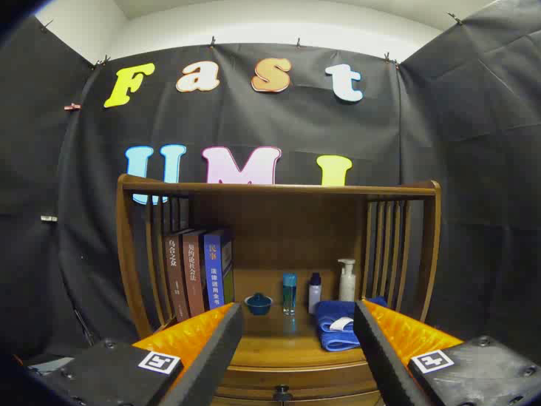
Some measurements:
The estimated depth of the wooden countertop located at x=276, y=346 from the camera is 43 cm.
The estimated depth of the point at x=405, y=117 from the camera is 100 cm.
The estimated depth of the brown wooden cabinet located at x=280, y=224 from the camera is 69 cm.
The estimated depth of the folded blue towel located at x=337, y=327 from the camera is 41 cm.
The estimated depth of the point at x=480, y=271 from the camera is 59 cm.
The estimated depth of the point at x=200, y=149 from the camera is 102 cm.
